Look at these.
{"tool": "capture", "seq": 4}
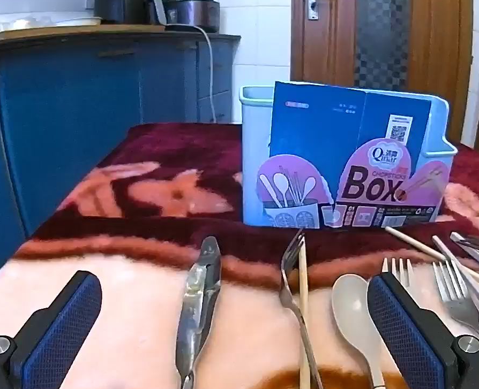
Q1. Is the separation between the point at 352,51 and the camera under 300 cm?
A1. yep

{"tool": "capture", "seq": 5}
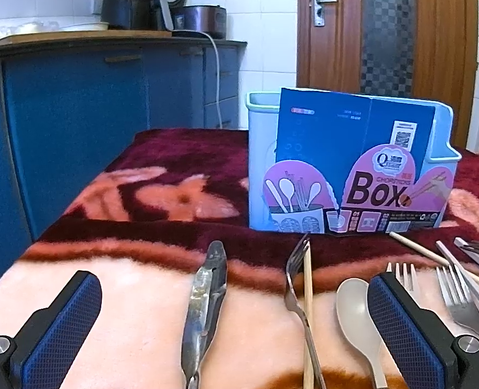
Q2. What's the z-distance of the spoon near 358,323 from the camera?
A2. The spoon near 358,323 lies at roughly 16.6 cm from the camera.

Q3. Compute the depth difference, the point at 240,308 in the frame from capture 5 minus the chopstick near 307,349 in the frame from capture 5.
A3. Compared with the chopstick near 307,349 in the frame from capture 5, the point at 240,308 in the frame from capture 5 is farther from the lens by 3.2 cm.

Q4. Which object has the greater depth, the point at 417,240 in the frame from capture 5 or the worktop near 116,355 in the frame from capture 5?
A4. Comparing the point at 417,240 in the frame from capture 5 with the worktop near 116,355 in the frame from capture 5, the object at greater depth is the point at 417,240 in the frame from capture 5.

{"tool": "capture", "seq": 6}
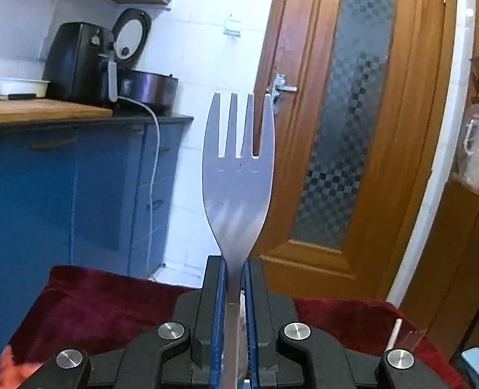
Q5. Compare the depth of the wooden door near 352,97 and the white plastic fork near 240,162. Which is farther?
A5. Of the wooden door near 352,97 and the white plastic fork near 240,162, the one sitting further away is the wooden door.

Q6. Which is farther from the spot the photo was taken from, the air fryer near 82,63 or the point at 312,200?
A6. Seen from the camera, of the air fryer near 82,63 and the point at 312,200 the further one is the point at 312,200.

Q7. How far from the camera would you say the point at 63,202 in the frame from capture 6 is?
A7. The depth of the point at 63,202 in the frame from capture 6 is 77.2 cm.

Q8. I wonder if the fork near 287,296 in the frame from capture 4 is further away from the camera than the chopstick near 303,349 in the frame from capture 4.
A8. yep

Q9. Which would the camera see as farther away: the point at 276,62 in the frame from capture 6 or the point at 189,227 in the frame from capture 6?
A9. Comparing the point at 276,62 in the frame from capture 6 with the point at 189,227 in the frame from capture 6, the object at greater depth is the point at 189,227 in the frame from capture 6.

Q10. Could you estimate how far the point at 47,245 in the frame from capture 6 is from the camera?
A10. The distance from the camera to the point at 47,245 in the frame from capture 6 comes out to 73.4 cm.

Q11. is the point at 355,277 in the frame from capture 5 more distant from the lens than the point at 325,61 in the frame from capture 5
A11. nope

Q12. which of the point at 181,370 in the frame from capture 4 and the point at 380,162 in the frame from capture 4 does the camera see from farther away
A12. For the point at 181,370 in the frame from capture 4 versus the point at 380,162 in the frame from capture 4, the deeper object is the point at 380,162 in the frame from capture 4.

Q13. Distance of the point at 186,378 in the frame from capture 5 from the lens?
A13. The camera depth at the point at 186,378 in the frame from capture 5 is 13.8 cm.

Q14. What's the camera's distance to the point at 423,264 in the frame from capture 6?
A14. The camera sees the point at 423,264 in the frame from capture 6 at a depth of 124.4 cm.

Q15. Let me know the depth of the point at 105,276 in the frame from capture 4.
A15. The camera is separated from the point at 105,276 in the frame from capture 4 by 20.7 cm.

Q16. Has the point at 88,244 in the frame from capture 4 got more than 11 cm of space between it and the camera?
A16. yep

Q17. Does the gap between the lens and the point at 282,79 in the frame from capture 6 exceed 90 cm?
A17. yep

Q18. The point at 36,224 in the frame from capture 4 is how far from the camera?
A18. The point at 36,224 in the frame from capture 4 is at a depth of 63.4 cm.

